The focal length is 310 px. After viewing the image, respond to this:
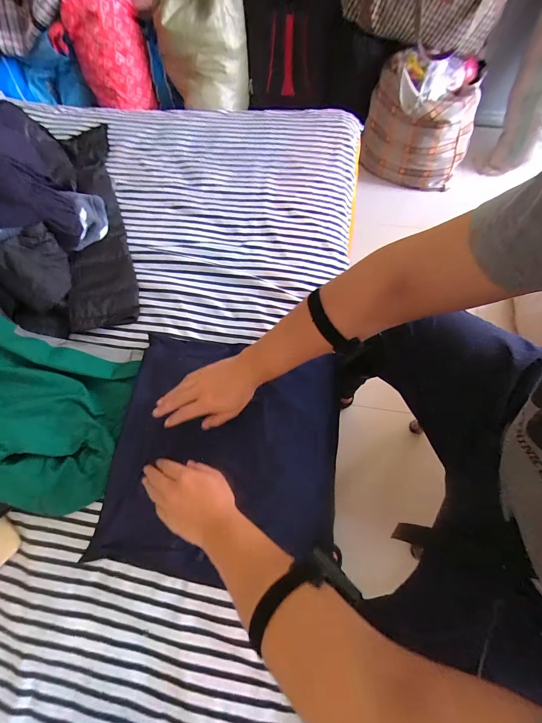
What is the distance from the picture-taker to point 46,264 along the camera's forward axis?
1.905ft

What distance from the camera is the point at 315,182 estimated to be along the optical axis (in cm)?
73.9

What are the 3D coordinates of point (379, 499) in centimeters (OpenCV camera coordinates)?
(34.1, 43.4, 96.1)

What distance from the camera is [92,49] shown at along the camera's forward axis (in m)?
1.183

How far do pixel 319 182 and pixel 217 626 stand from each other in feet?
2.899

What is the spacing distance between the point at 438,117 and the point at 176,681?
1653mm

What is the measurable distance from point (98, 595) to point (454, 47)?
1.821m

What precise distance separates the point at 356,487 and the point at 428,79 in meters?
1.478

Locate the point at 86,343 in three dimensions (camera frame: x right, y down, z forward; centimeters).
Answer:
(-35.3, -3.4, 58.5)

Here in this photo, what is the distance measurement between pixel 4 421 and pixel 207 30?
59.43 inches

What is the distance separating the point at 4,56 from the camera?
4.083 ft

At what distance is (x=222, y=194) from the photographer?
0.731 meters

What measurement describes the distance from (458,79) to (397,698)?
1674mm

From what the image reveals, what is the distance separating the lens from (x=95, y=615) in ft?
1.488

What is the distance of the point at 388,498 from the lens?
3.144 ft

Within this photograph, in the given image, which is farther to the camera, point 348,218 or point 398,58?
point 398,58

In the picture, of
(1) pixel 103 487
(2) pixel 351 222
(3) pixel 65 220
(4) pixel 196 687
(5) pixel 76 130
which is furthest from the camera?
(5) pixel 76 130

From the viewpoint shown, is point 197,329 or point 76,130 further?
point 76,130

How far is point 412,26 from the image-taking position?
104.7 centimetres

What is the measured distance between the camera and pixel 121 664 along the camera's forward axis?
430mm

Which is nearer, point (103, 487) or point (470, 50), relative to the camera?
point (103, 487)

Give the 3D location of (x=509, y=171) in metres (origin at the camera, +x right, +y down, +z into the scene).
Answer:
(1.001, -0.800, 1.286)

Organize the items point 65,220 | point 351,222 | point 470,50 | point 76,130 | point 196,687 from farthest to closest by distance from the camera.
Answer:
1. point 470,50
2. point 76,130
3. point 351,222
4. point 65,220
5. point 196,687
